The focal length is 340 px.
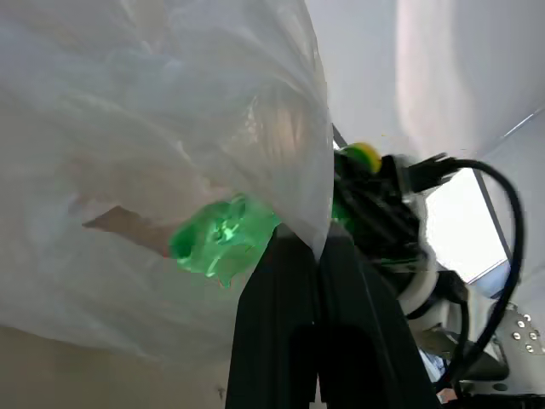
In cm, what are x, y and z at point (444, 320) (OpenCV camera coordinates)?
(11.5, 7.6, 22.2)

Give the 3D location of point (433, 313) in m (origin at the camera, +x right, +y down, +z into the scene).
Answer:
(0.106, 0.070, 0.219)

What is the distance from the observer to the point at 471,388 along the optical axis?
23.9 centimetres

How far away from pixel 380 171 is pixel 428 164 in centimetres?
4.0

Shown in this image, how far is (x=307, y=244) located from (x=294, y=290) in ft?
0.042

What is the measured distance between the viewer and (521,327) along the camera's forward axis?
22.8 cm

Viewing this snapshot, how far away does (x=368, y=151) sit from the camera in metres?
0.175

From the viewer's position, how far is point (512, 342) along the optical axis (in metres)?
0.227

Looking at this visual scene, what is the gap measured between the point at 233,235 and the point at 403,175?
0.105 metres

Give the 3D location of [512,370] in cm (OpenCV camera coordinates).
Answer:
(16.3, 11.1, 22.4)

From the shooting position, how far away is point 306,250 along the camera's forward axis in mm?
72

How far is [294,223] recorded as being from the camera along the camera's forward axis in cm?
7.7

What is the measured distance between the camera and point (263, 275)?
68 millimetres

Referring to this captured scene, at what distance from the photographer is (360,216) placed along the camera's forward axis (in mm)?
166

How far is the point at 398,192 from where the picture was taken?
17.2 centimetres

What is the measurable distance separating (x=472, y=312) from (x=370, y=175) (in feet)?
0.458
